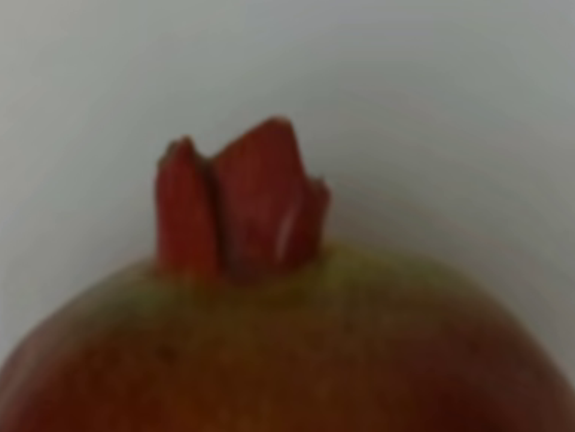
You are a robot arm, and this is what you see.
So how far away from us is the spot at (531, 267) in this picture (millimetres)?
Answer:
roughly 147 mm
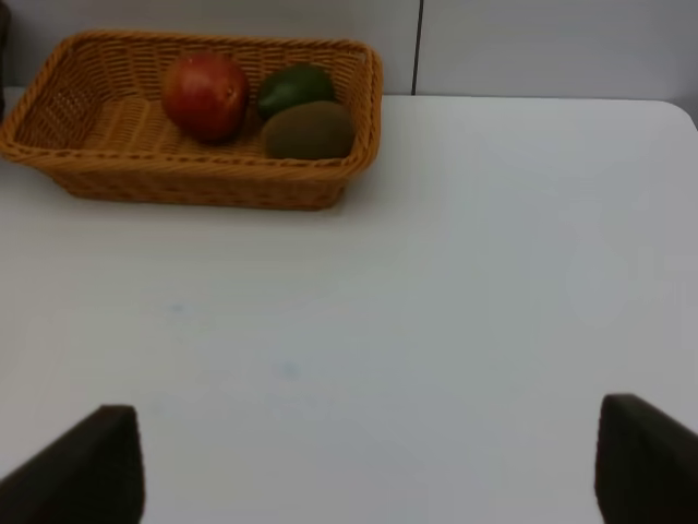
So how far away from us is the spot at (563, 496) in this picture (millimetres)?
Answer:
roughly 383 mm
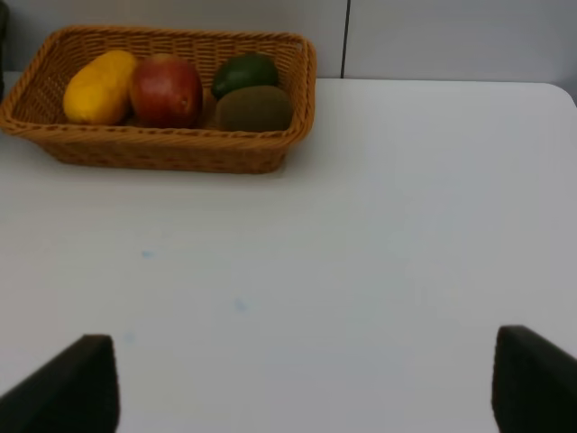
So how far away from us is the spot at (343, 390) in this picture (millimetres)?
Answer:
roughly 392 mm
